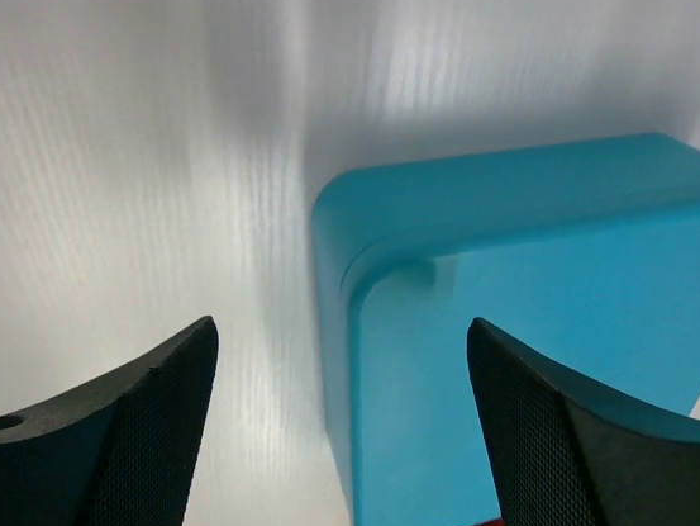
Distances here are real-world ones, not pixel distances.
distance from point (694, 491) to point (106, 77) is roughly 179 mm
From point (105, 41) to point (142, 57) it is 11 mm.
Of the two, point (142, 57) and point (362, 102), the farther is point (362, 102).
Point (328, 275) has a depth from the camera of 185 mm.
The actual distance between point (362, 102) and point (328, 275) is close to 66 mm.
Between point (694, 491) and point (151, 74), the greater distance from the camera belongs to point (151, 74).
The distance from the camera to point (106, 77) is 160 mm.
